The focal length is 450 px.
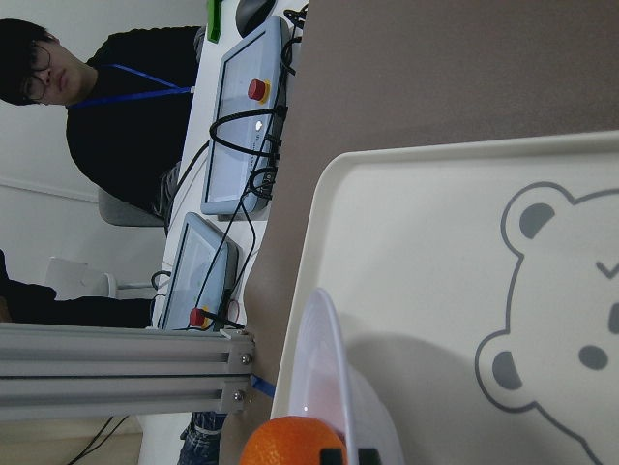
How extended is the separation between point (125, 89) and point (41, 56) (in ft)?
0.645

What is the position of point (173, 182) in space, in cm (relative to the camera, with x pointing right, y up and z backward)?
(-35.7, 12.6, -116.6)

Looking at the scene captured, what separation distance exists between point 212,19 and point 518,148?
0.917 m

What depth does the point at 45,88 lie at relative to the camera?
43.42 inches

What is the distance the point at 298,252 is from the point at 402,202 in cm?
11.9

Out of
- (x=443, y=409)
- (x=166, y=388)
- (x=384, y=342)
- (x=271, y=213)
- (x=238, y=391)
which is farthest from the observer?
(x=271, y=213)

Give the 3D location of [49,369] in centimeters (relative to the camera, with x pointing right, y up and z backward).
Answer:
(-18.4, -9.7, -31.4)

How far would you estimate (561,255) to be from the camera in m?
0.192

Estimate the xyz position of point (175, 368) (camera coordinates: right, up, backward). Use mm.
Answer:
(-110, -112, -363)

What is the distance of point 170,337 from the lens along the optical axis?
36.8 cm

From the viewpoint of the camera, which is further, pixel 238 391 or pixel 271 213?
pixel 271 213

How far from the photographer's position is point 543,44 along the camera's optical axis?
0.218 meters

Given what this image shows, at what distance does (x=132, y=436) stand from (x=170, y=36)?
0.997 meters

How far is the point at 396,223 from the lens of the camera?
10.98 inches

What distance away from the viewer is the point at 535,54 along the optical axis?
22.0 cm

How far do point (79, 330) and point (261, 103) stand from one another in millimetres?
412

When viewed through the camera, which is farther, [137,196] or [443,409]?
[137,196]

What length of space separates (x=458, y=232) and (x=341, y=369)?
0.372 feet

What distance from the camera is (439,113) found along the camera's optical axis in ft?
0.875

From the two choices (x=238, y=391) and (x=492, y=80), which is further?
(x=238, y=391)

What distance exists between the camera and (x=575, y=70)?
0.202 m

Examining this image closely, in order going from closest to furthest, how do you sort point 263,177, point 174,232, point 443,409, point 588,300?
point 588,300 < point 443,409 < point 263,177 < point 174,232

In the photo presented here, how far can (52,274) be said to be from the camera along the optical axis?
1856mm
